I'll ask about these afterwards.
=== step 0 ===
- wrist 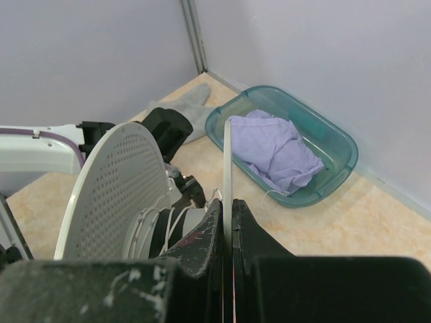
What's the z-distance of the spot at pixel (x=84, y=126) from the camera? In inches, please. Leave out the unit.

17.8

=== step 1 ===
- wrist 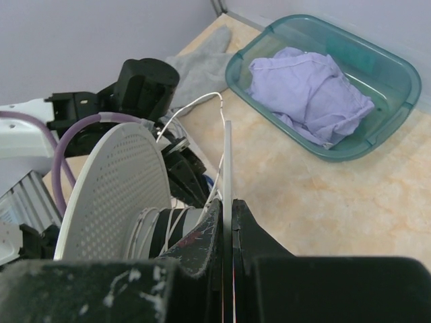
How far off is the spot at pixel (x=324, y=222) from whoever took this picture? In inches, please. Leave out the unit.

20.2

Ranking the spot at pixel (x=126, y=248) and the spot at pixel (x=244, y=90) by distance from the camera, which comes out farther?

spot at pixel (x=244, y=90)

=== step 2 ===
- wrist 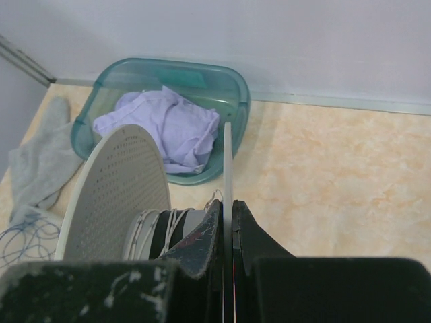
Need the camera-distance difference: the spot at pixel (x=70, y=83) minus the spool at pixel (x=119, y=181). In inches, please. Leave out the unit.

26.8

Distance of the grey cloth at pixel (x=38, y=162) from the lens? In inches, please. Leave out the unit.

28.8

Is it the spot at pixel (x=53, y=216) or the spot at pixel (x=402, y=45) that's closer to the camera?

spot at pixel (x=402, y=45)

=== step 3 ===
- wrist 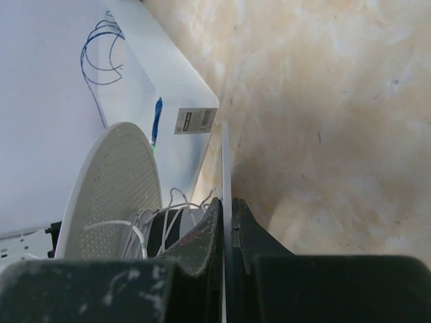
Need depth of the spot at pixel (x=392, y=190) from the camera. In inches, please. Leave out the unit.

5.6

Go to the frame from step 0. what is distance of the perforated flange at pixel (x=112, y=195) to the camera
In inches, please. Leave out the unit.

6.2

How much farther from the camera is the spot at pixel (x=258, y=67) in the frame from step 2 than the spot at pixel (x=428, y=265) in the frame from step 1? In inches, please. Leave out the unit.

6.0

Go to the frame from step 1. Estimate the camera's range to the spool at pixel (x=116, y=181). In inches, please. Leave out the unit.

6.4

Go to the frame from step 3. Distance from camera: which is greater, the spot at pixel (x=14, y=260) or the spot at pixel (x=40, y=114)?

spot at pixel (x=40, y=114)

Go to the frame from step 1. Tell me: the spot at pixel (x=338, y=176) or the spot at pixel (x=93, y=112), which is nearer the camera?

spot at pixel (x=93, y=112)

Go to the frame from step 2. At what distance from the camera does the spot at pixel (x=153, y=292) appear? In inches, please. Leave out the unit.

1.3

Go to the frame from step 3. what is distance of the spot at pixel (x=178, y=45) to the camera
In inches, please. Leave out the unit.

13.9

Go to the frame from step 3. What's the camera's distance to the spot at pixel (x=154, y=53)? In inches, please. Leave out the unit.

12.9

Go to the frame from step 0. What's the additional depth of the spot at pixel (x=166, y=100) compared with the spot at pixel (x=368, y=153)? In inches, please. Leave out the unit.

11.4

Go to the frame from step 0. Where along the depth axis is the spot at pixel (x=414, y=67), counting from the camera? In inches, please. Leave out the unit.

18.9

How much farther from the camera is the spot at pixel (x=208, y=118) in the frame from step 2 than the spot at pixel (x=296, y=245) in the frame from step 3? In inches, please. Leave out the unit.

14.4

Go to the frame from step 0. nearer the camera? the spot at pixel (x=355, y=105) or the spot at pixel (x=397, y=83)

spot at pixel (x=397, y=83)

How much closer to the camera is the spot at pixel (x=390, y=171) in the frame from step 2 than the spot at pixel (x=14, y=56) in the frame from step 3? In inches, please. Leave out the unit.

5.5

